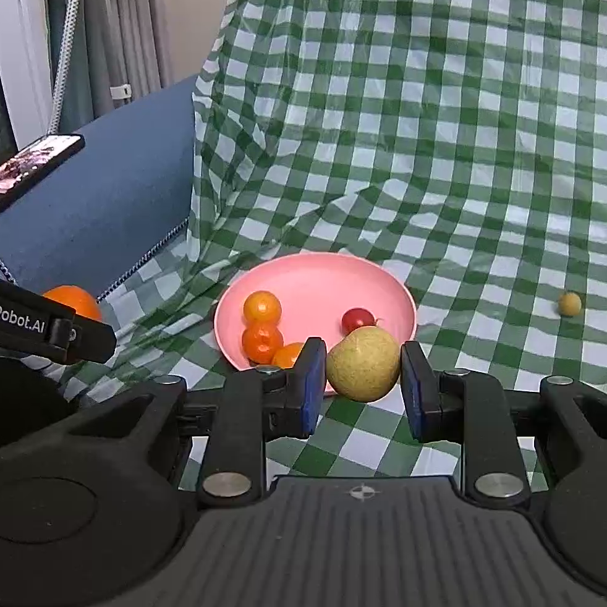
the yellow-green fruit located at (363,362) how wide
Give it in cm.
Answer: I'd estimate 2.4 centimeters.
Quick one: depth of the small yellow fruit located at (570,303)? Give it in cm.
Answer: Somewhere near 46.4 centimeters.
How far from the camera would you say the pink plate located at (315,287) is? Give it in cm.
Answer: The pink plate located at (315,287) sits about 50.5 centimeters away.
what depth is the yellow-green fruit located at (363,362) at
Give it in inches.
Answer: Maybe 5.2 inches.
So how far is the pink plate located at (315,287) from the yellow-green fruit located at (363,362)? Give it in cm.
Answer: Roughly 37.7 centimeters in a straight line.
